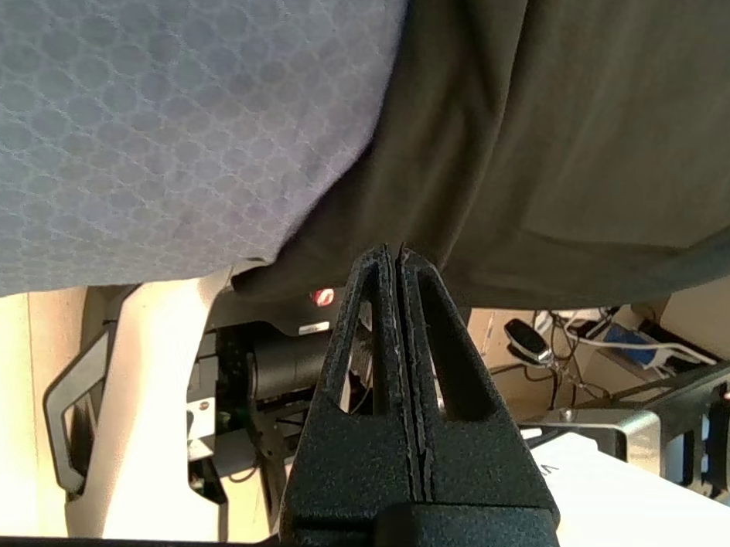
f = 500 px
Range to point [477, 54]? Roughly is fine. Around 15 cm.
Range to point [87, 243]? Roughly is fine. Around 14 cm.
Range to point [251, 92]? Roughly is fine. Around 13 cm.
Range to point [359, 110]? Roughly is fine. Around 15 cm.
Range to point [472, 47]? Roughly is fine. Around 15 cm.
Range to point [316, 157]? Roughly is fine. Around 15 cm.
